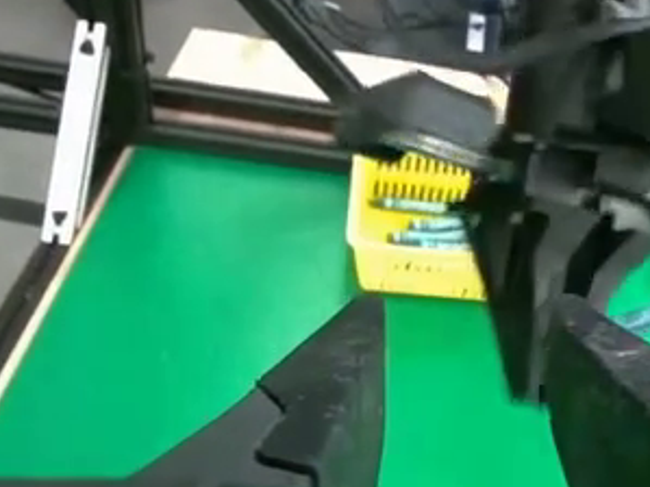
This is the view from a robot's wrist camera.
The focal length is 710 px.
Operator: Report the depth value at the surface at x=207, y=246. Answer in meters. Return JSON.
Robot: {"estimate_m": 0.500}
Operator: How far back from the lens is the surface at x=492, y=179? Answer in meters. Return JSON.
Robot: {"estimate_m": 0.245}
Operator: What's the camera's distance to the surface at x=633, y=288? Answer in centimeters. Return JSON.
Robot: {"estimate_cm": 49.7}
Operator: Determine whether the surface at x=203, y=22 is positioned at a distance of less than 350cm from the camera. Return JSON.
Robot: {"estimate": true}
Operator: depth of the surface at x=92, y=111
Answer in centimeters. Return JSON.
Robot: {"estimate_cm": 49.8}
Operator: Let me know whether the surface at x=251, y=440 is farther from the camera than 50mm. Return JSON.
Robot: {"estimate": true}
